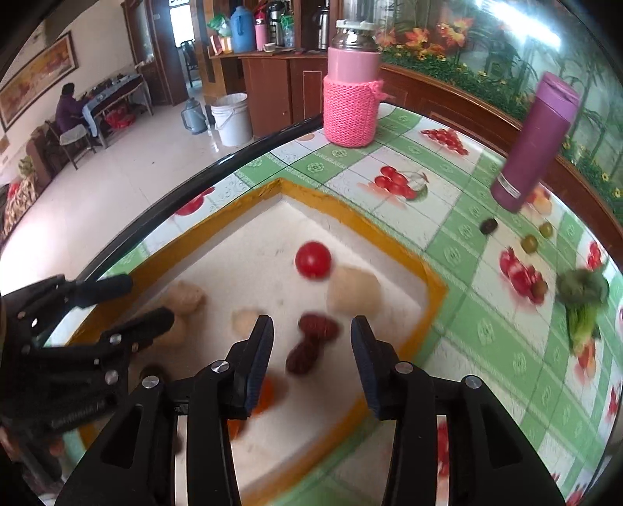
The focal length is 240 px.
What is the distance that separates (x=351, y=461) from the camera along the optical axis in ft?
0.401

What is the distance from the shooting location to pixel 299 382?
0.155m

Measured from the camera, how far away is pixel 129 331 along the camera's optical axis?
102 mm

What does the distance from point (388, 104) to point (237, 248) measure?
17.13 inches

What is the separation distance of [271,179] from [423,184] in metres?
0.192

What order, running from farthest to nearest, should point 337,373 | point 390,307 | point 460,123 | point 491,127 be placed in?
point 460,123 > point 491,127 > point 390,307 > point 337,373

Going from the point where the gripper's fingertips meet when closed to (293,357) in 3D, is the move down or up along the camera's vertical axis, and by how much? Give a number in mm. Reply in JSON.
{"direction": "down", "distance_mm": 31}

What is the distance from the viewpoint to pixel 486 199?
0.265 m

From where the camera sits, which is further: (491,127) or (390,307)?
(491,127)

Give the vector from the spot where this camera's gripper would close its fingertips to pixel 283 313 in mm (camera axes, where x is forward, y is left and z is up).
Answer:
(55, 22, -6)

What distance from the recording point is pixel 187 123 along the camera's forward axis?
1.764m

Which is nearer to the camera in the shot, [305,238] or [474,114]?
[305,238]

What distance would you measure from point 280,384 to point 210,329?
0.072m

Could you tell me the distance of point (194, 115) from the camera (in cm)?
171.2

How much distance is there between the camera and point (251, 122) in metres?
1.489

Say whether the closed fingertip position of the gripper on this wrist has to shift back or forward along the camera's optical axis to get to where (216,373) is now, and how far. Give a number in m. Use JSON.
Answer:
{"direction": "back", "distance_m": 0.057}

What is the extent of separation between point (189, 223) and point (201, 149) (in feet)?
6.100

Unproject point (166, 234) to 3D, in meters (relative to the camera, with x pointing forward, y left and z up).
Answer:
(0.232, 0.160, 0.029)

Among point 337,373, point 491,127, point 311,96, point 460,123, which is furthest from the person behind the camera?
point 311,96

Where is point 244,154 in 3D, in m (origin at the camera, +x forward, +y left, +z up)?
(0.293, 0.088, 0.142)

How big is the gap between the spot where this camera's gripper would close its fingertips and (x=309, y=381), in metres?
0.057

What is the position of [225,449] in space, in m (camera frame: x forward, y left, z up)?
(0.045, 0.022, -0.049)

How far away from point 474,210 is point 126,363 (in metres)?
0.367

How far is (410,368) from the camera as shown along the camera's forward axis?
0.241 feet

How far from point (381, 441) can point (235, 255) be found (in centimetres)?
19.8

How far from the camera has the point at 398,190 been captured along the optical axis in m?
0.264
